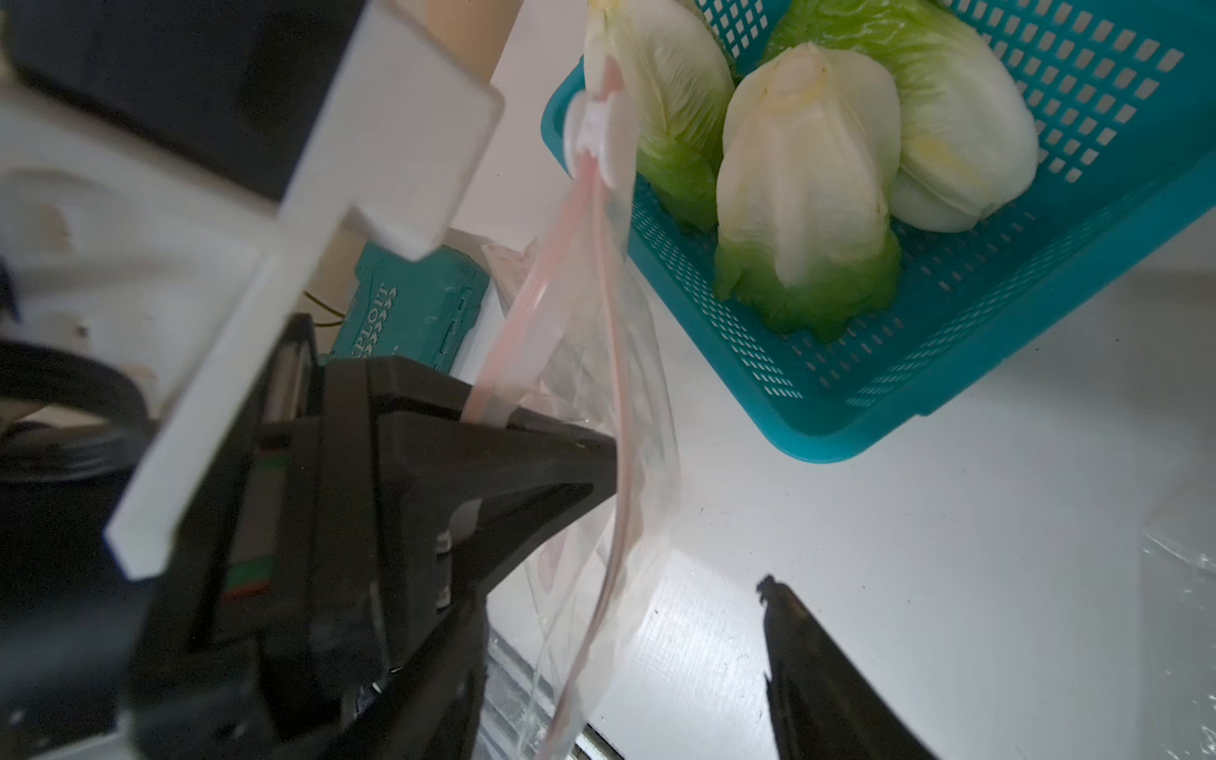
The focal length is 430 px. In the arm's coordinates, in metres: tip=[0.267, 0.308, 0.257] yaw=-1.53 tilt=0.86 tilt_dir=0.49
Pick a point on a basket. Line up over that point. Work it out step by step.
Basket: at (1112, 64)
Spot straight below the gripper: (775, 541)
Offset right in the image ≈ 0.200 m
Offset up in the image ≈ 0.230 m
Image right, in the arm's axes = (cos(yaw), sin(yaw)) = (cos(-1.53), sin(-1.53)) = (0.041, -0.999)
Image up, in the arm's axes = (-sin(yaw), cos(yaw)) = (0.999, 0.041)
Move = offset right × image right + offset up × image up = 0.200 × (0.041, -0.999) + 0.230 × (0.999, 0.041) = (0.238, -0.190) m
New position = tip + move = (0.267, 0.308) + (0.238, -0.190) = (0.505, 0.118) m
Distance to move = √(0.238² + (-0.190)²) = 0.305 m
Lined up before the move (within 0.02 m)? 0.305 ≥ 0.02, so no
